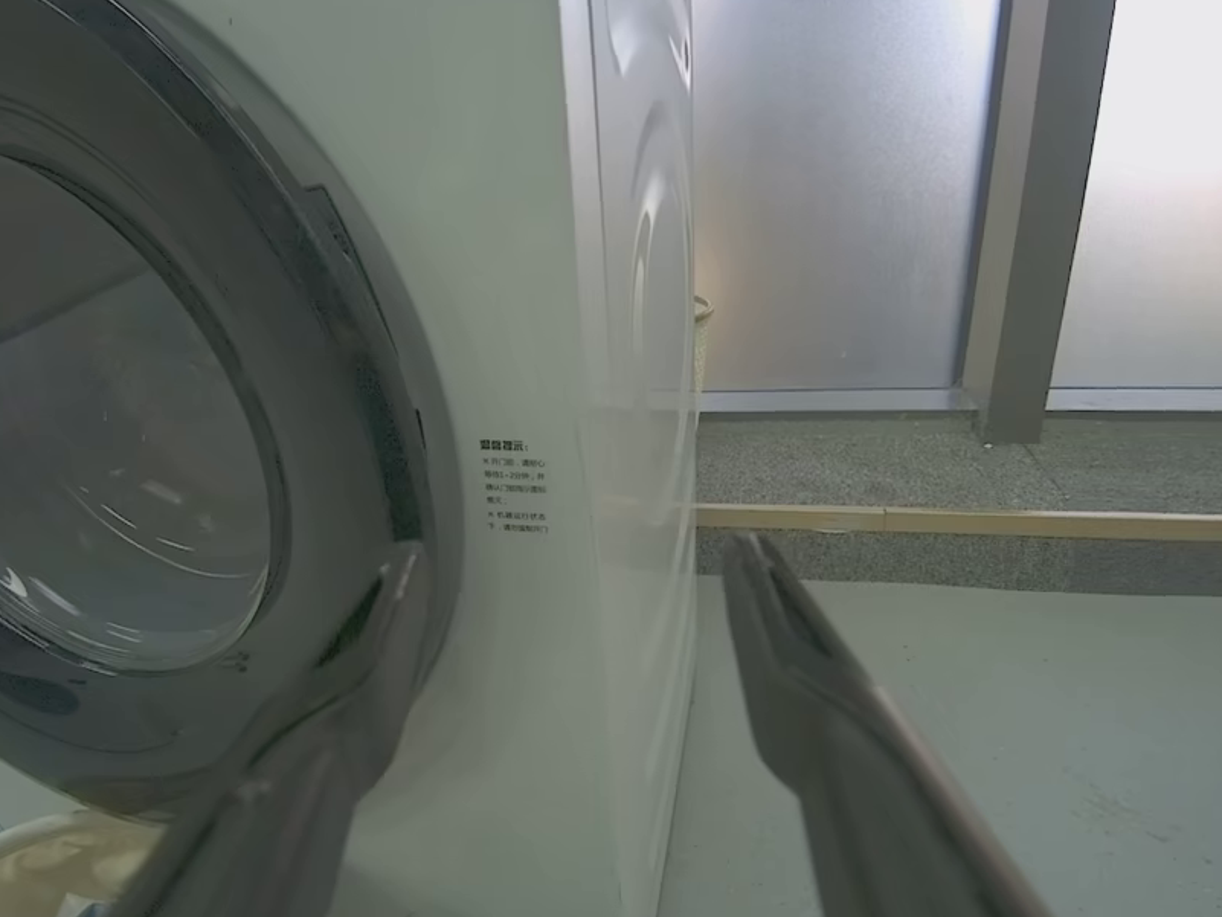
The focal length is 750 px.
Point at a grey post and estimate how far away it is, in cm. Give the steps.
Position in the image: (1030, 167)
Edge pixels: (987, 168), (1087, 179)
Span in the image = √((1087 − 987)² + (179 − 168)²) = 101 px
Physical span ≈ 13.1 cm
Distance from the camera = focal length × physical span ÷ span in the image = 750 × 13.1 ÷ 101 = 97.3 cm
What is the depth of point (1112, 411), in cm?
116.3
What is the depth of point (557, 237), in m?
0.290
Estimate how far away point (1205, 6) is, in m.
0.951
